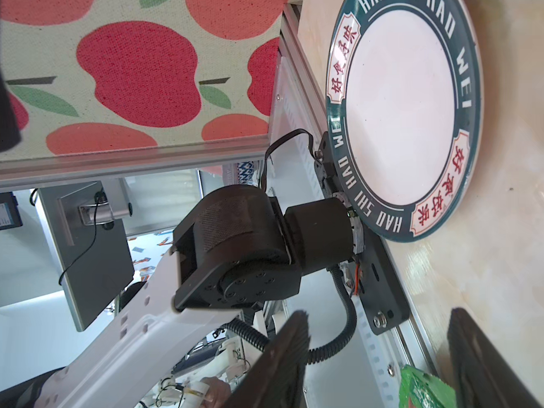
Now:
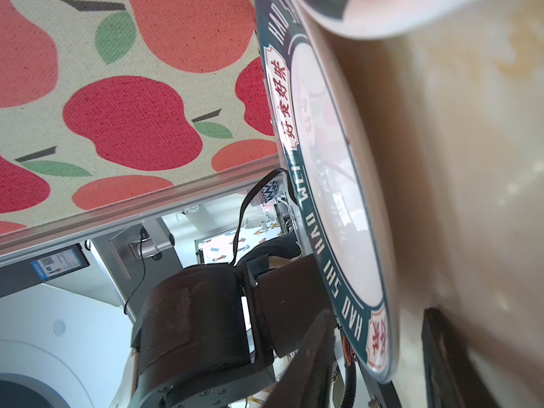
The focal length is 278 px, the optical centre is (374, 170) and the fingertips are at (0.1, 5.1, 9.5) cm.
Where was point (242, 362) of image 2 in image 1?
[286, 260]
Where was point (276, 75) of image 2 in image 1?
[344, 38]
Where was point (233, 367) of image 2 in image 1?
[280, 263]
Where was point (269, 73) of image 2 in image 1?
[337, 36]
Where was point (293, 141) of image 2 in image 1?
[339, 96]
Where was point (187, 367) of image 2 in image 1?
[251, 248]
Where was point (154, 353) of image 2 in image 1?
[222, 235]
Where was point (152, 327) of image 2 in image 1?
[216, 219]
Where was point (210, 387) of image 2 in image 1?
[265, 270]
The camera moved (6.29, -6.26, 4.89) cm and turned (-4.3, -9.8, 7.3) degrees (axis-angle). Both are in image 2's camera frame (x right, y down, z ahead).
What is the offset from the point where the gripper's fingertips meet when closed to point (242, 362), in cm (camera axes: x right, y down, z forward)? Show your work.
Match in image 1: (286, 260)
Lens distortion: small
Corrected for the turn = (286, 260) rotated by (4.3, 9.8, -7.3) degrees = (347, 242)
Parallax in y = 242 - 362 = -120 px
Pixels from centre = 242 - 170 = 72 px
Depth = (focal length · move down - pixels from centre · move ahead) / parallax = (278 · (-6.26) - 72 · 4.89) / (-120) = (-1740.28 - 352.08) / (-120) = -2092.36 / (-120) = 17.4 cm
Right of the camera ≈ -8.3 cm
Down from the camera ≈ 11.2 cm
Offset = (right, down, depth) - fingertips = (-8.3, 11.2, 17.4) - (0.1, 5.1, 9.5) = (-8.4, 6.1, 7.9) cm
Between the fingers? no
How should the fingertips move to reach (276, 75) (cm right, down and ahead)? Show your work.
Match in image 1: (344, 38)
Lens distortion: small
Corrected for the turn = (344, 38) rotated by (4.3, 9.8, -7.3) degrees = (373, 15)
Parallax in x = 373 - 276 = 97 px
Pixels from centre = 373 - 374 = -1 px
Depth = (focal length · move right - pixels from centre · move ahead) / parallax = (278 · 6.29 - (-1) · 4.89) / 97 = (1748.62 - (-4.89)) / 97 = 1753.51 / 97 = 18.1 cm
Right of the camera ≈ -6.3 cm
Down from the camera ≈ -5.7 cm
Offset = (right, down, depth) - fingertips = (-6.3, -5.7, 18.1) - (0.1, 5.1, 9.5) = (-6.4, -10.8, 8.6) cm
Between the fingers? no
